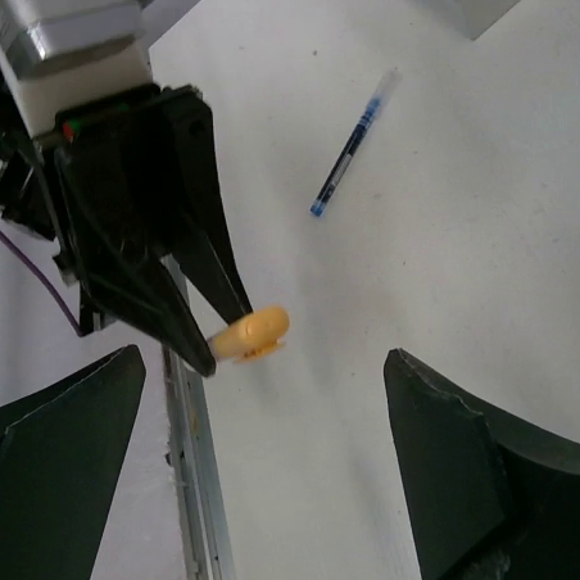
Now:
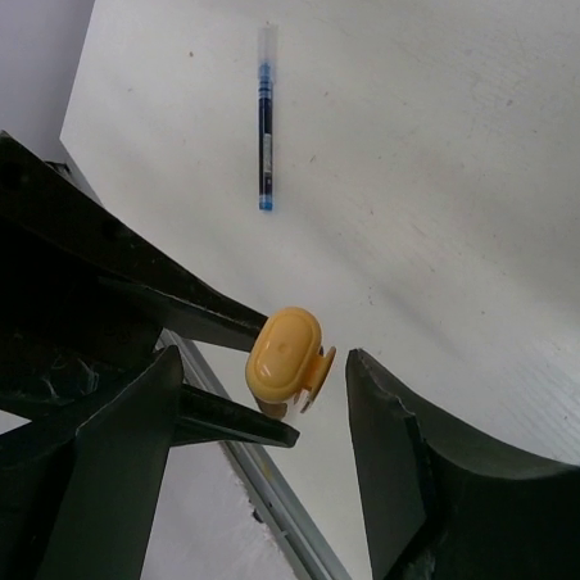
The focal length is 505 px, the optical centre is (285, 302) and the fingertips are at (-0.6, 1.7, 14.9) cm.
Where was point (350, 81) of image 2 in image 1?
[441, 155]
